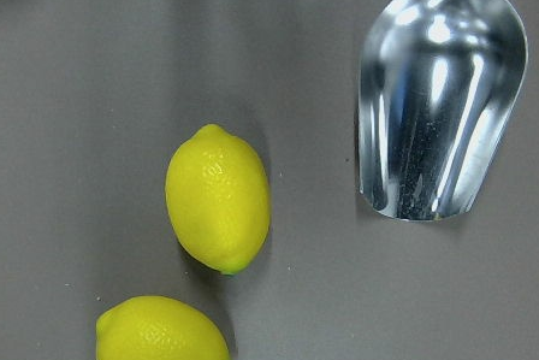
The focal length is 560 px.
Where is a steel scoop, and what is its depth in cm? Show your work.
Position in the image: (445, 48)
Edge pixels: (366, 40), (515, 97)
Span in pixels = √((515 - 366)² + (97 - 40)²) = 160 px
Physical span ≈ 9.5 cm
Distance = focal length · physical span / span in pixels = 560 · 9.5 / 160 = 33.2 cm
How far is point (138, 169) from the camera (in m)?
0.388
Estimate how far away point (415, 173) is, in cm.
35.4
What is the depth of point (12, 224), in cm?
39.5
